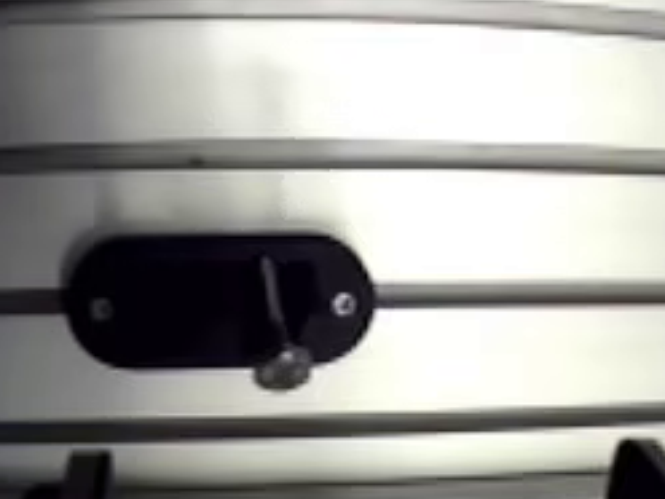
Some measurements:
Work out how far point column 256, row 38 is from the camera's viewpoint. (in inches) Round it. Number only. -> 13
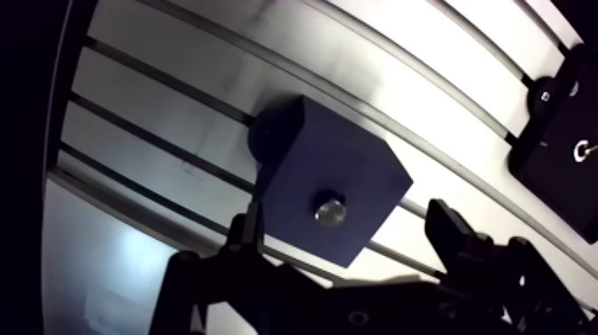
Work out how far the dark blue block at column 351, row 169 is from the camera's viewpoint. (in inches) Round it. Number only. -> 7
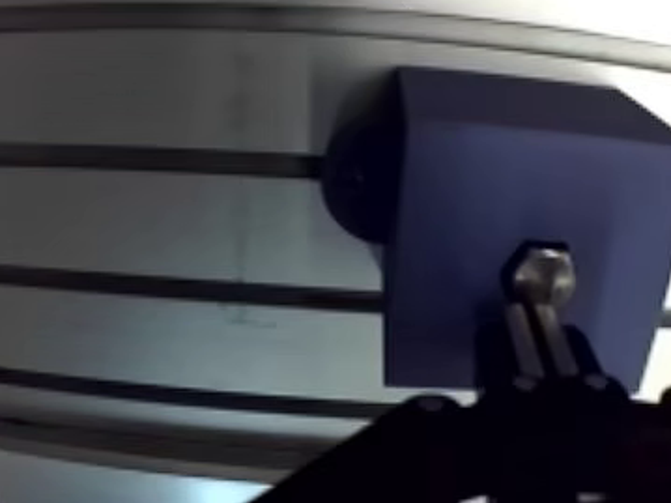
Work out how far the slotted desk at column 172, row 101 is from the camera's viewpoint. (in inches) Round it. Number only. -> 9
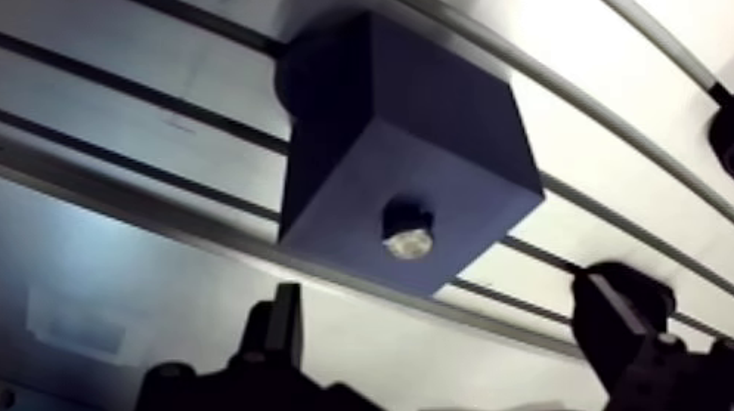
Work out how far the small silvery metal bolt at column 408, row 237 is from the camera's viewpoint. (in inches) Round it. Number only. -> 8
